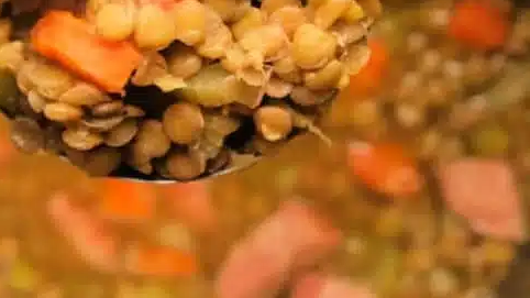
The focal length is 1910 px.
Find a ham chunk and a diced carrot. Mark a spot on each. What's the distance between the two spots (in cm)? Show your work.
Ham chunk: pixel (273, 255), depth ~ 41.2 cm
Diced carrot: pixel (85, 50), depth ~ 32.2 cm
Gap in the image plane ~ 6.3 cm
Depth gap = 41.2 - 32.2 = 9.0 cm
Straight-line distance = sqrt(gap in the image plane**2 + depth gap**2) = sqrt(6.3**2 + 9.0**2) = 11.0 cm
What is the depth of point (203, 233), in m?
0.414
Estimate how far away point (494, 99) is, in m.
0.411
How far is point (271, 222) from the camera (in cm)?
41.3
